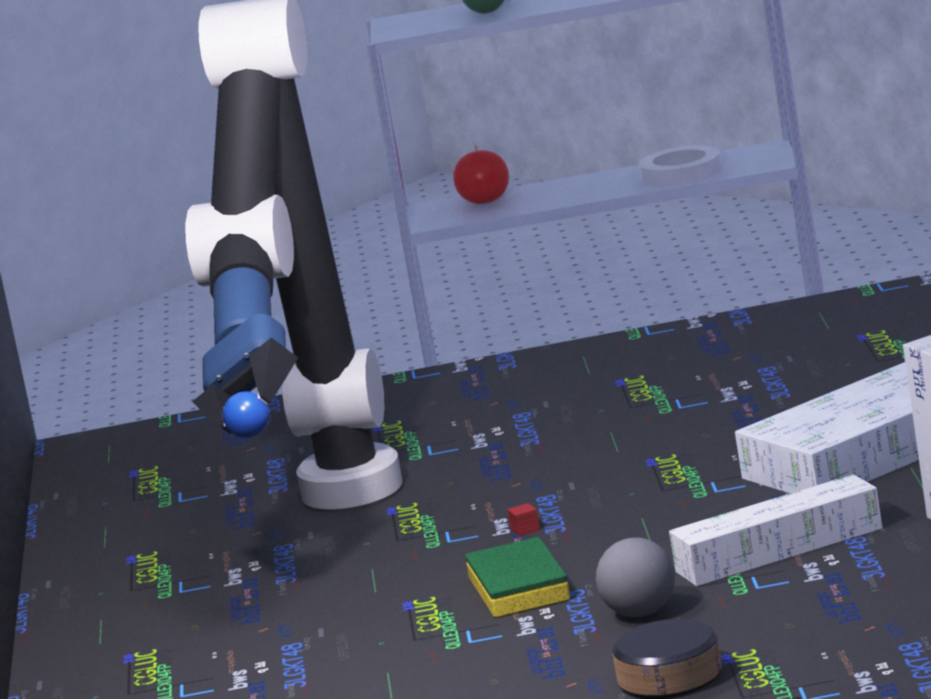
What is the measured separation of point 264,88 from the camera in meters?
3.322

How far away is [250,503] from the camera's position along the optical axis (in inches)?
139.71

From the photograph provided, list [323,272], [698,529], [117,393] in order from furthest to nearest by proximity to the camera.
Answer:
[117,393], [323,272], [698,529]

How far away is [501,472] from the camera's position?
11.520 ft

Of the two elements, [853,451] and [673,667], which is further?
[853,451]

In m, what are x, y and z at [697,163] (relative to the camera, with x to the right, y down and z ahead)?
(0.323, -0.258, 5.135)

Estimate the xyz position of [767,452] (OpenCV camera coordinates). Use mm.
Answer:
(273, 93, 3336)

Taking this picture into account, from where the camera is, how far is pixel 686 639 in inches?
116.48

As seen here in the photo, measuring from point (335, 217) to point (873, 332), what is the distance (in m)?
3.785

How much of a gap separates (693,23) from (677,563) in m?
3.914

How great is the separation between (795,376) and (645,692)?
753 millimetres

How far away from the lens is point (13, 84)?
681.1cm

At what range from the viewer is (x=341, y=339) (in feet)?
11.320

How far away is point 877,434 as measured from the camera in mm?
3319

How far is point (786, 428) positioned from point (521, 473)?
283 millimetres

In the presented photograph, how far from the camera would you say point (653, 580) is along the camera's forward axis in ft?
10.097

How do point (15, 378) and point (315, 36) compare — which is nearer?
point (15, 378)
